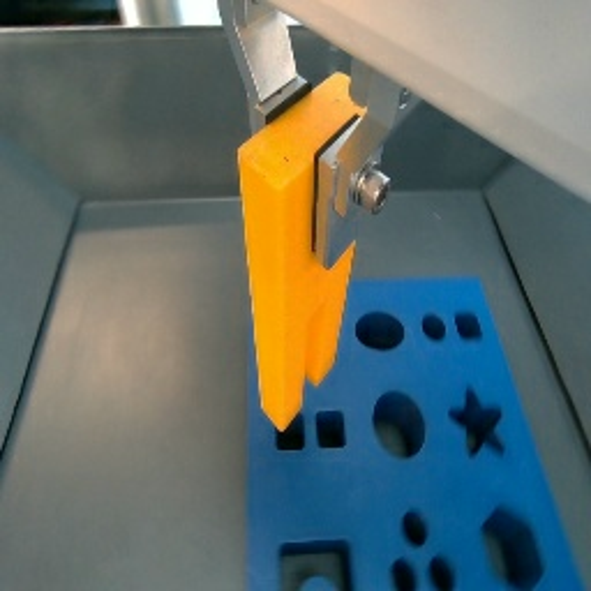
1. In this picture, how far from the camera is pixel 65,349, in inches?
14.6 inches
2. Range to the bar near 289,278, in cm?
14.1 centimetres
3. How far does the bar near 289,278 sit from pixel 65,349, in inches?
12.9 inches
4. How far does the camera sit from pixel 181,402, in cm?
34.8 centimetres
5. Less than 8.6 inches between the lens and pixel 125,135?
No
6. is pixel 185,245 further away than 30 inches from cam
No
